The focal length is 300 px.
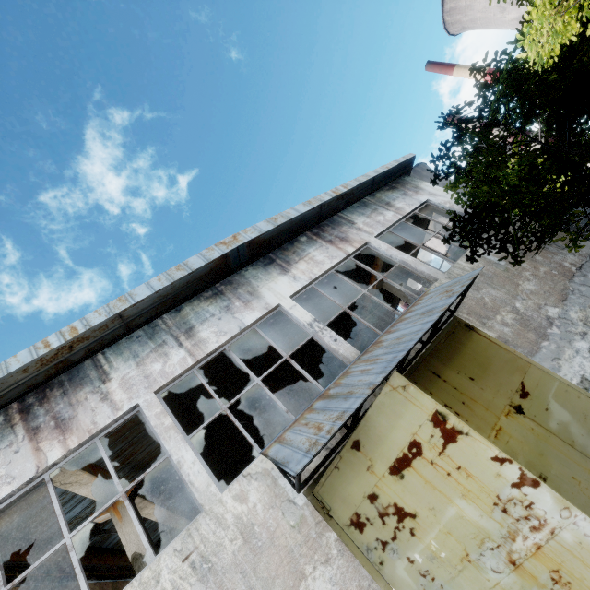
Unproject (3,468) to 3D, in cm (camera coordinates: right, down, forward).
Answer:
(-546, 325, 552)

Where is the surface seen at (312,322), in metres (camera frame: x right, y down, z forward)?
(0.45, 0.72, 7.82)

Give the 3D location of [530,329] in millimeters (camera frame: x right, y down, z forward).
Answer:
(6076, 892, 7609)

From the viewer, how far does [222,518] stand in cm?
499

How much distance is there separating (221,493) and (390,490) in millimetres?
3006

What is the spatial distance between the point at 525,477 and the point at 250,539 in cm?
412

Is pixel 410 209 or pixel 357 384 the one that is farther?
pixel 410 209

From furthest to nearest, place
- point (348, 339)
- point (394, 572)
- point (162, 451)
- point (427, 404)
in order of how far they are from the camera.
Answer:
point (348, 339) > point (162, 451) > point (394, 572) > point (427, 404)

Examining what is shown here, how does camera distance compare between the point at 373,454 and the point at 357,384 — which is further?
the point at 357,384

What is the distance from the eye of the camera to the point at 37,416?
6188mm

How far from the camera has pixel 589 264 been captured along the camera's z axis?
9.31 metres

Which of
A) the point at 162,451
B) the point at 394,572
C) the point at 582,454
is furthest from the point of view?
the point at 162,451

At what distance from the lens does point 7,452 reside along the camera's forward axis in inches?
225

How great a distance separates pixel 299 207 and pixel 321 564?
9273mm

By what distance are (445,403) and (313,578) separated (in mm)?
3972

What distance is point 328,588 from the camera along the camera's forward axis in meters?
4.41

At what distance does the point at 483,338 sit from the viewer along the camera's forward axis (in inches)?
291

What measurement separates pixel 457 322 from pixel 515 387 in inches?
75.4

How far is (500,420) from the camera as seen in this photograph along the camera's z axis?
602cm

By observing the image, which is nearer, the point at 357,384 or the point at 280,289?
the point at 357,384

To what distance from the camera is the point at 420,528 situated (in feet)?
13.5

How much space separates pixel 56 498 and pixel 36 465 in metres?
0.77

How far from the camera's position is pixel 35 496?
8.28 m
